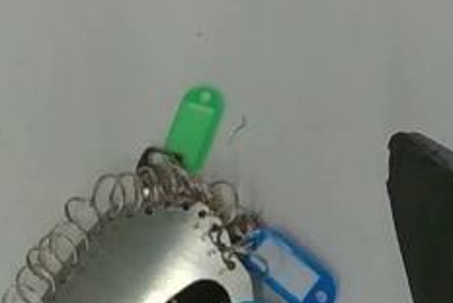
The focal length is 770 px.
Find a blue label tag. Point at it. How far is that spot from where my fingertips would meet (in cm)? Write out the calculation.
Where the fingertips would meet: pixel (169, 147), depth ≈ 14.9 cm
Blue label tag: pixel (282, 262), depth ≈ 35.5 cm
Ahead = object depth − fingertip depth = 35.5 − 14.9 = 20.6 cm
Right of the fingertips ≈ 5.0 cm
Down from the fingertips ≈ 7.7 cm
Straight-line distance = √(ahead² + right² + down²) = √(20.6² + 5.0² + 7.7²) = 22.6 cm
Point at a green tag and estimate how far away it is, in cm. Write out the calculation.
Position in the image: (190, 137)
Opposite edges: (182, 159), (209, 86)
Apparent span = √((209 − 182)² + (159 − 86)²) = 78 px
Physical span ≈ 4.0 cm
Distance = focal length × physical span ÷ apparent span = 770 × 4.0 ÷ 78 = 39.5 cm
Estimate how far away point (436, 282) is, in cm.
12.4
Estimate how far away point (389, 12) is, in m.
0.390
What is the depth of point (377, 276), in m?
0.345
